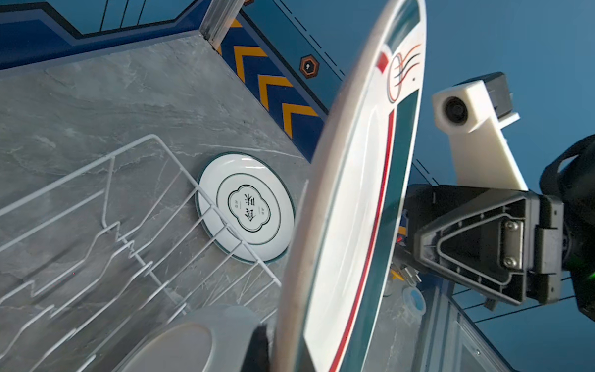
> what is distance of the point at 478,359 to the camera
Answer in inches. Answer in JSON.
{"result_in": 28.9}
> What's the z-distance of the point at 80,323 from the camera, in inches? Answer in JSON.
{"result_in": 13.4}
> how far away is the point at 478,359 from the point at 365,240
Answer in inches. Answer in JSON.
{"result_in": 28.0}
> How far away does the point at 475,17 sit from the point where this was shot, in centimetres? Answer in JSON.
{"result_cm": 51.5}
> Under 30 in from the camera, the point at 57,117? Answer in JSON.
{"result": true}
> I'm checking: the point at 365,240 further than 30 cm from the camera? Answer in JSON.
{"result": false}
